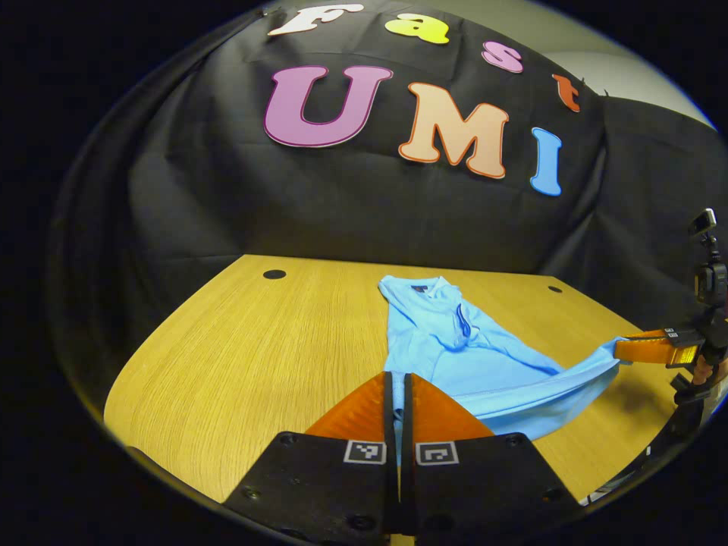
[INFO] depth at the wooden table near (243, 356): 0.28 meters.
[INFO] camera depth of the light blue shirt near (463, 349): 0.32 meters.
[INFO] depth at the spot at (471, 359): 0.30 meters.
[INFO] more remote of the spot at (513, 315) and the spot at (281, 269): The spot at (281, 269).
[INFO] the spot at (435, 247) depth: 0.66 meters.
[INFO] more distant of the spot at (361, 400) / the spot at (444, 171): The spot at (444, 171).
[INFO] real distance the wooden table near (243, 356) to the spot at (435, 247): 0.57 meters.
